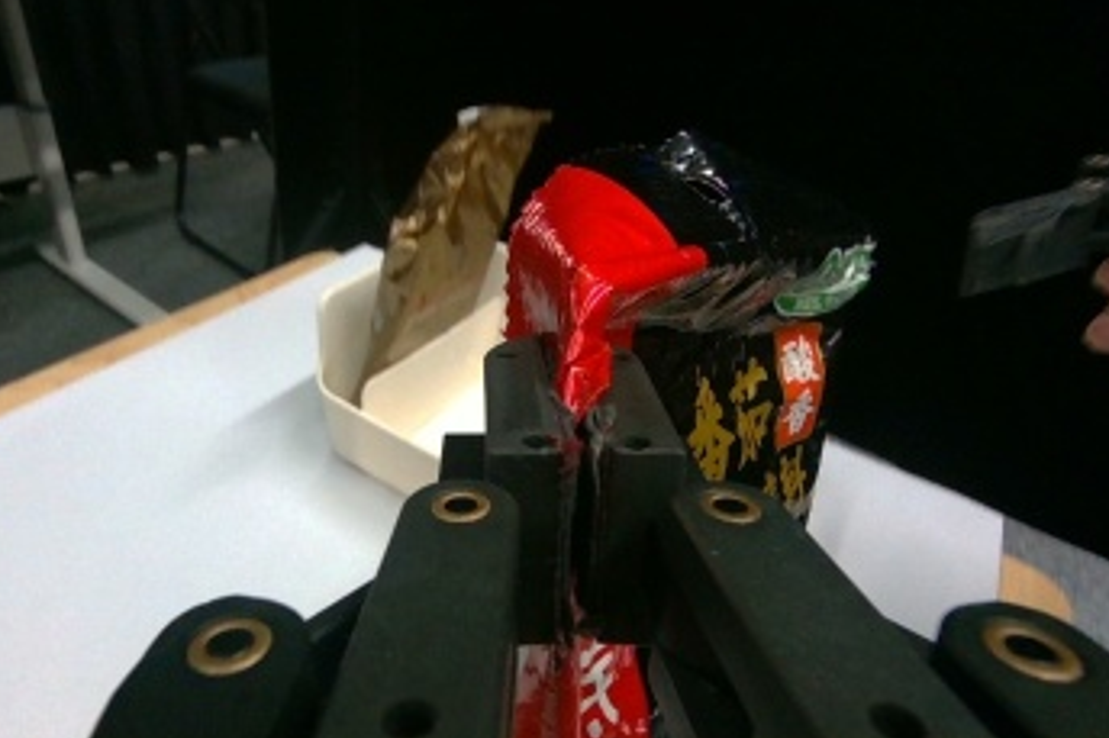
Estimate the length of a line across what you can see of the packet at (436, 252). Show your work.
Actual size ≈ 13.6 cm
Opposite edges: (392, 363), (496, 106)
Size in the image = sqrt((496 - 392)^2 + (363 - 106)^2) = 277 px
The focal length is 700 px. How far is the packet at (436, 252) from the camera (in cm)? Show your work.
Distance from the camera = focal length * actual size / size in the image = 700 * 13.6 / 277 = 34.4 cm
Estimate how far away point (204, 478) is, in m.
0.373
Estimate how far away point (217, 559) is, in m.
0.333
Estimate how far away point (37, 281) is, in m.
1.660
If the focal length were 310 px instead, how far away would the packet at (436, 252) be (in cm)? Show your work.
Distance from the camera = focal length * actual size / size in the image = 310 * 13.6 / 277 = 15.2 cm
